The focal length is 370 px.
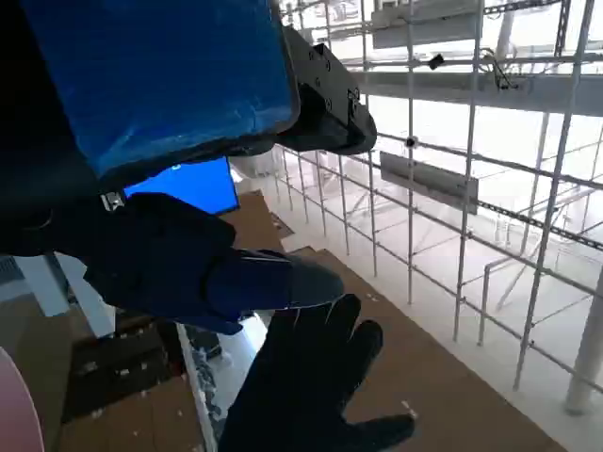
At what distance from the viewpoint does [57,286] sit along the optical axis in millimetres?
907

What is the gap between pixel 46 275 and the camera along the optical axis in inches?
35.01

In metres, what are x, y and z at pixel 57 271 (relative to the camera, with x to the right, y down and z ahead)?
(-0.615, 0.109, 0.926)

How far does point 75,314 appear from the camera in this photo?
2.990m

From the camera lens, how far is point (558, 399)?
249.3cm

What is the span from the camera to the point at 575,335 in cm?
251.8

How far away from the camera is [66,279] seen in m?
0.954

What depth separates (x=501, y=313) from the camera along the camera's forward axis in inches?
111.99

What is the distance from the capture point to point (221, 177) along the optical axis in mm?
1151

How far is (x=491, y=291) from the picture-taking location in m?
2.886
